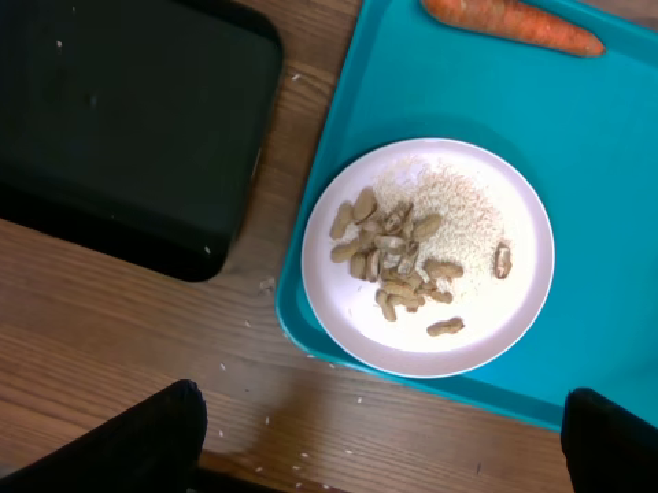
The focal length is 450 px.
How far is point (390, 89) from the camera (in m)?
0.314
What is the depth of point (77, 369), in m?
0.380
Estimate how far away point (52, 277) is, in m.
0.357
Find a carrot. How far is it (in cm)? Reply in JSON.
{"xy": [507, 19], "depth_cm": 28.1}
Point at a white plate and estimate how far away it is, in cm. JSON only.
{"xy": [394, 347], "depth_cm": 36.4}
